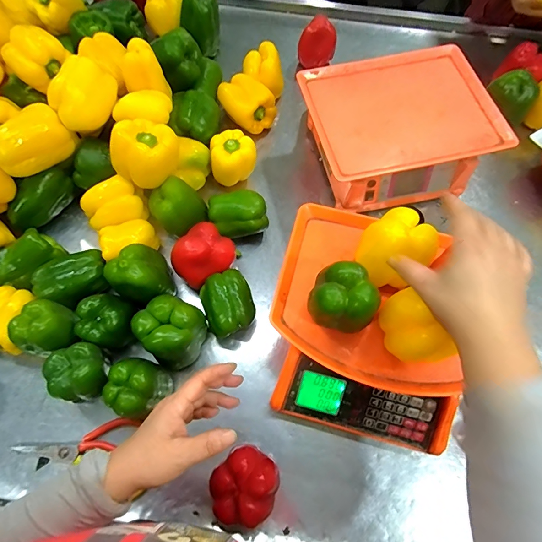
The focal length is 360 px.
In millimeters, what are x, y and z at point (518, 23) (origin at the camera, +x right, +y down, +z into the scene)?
(562, -563, 811)

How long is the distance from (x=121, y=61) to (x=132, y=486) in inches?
23.57

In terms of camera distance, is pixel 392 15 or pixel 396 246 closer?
pixel 396 246

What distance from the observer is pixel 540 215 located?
2.156ft

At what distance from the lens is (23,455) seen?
49.3 centimetres

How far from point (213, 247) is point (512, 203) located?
56.2 centimetres

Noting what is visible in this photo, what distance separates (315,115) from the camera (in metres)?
0.591

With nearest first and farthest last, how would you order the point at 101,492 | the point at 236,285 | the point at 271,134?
the point at 101,492
the point at 236,285
the point at 271,134

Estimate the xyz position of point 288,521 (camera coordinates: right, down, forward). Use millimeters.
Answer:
(23, 327, 466)

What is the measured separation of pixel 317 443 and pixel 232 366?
0.206m

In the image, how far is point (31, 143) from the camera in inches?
21.00

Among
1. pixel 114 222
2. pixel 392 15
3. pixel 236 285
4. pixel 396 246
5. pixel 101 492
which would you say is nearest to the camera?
pixel 101 492

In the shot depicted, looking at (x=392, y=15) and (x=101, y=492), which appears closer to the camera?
(x=101, y=492)

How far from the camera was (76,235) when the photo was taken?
2.113 ft

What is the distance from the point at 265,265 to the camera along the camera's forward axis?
61.0 centimetres

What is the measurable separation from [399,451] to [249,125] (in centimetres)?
59.8

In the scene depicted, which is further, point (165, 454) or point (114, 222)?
point (114, 222)

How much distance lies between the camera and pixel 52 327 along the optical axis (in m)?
0.481

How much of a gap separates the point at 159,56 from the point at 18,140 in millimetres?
265

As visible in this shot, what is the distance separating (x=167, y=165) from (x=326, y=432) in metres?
0.461

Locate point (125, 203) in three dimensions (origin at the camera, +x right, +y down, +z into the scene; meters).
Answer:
(-0.234, -0.107, 0.571)

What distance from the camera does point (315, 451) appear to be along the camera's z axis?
0.501 metres

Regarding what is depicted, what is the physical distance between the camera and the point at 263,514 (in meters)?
0.419
